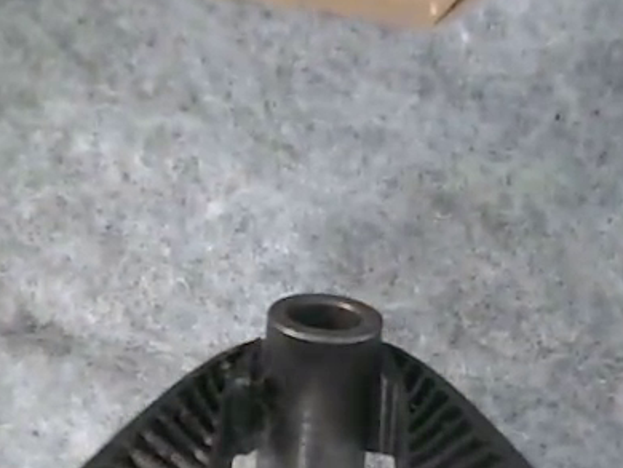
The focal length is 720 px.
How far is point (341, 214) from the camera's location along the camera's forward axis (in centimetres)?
14.4

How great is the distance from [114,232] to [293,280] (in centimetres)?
3.7

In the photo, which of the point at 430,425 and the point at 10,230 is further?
the point at 10,230

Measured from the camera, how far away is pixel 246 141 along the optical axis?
0.471 feet

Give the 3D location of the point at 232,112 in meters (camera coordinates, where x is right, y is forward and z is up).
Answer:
(-0.015, 0.143, 0.024)

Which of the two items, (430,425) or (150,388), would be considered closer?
(430,425)

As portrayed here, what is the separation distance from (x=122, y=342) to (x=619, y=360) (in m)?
0.10

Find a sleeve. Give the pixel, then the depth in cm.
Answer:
[321,409], 11.3 cm

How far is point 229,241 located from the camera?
0.15 m

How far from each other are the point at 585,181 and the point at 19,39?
0.11 meters

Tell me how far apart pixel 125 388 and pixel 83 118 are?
0.06 metres

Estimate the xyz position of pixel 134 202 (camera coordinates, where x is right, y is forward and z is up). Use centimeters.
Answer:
(-3.5, 14.7, 0.6)

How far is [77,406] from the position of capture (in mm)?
152

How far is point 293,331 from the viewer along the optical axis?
112 millimetres

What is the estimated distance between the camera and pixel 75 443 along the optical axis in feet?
0.50

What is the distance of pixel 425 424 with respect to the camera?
0.11 m

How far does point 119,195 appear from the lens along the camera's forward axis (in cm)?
14.7
